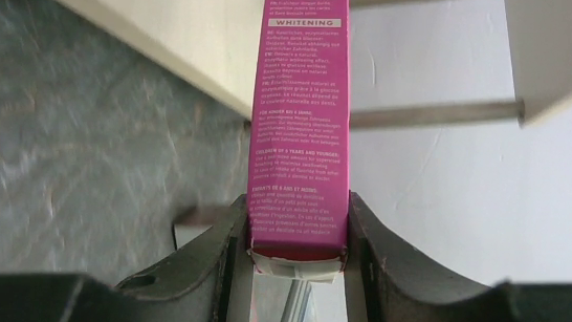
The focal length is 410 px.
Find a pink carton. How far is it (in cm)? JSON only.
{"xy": [300, 149], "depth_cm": 12.8}
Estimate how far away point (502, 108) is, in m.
0.466
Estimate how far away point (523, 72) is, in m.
0.460
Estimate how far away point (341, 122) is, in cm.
13.3
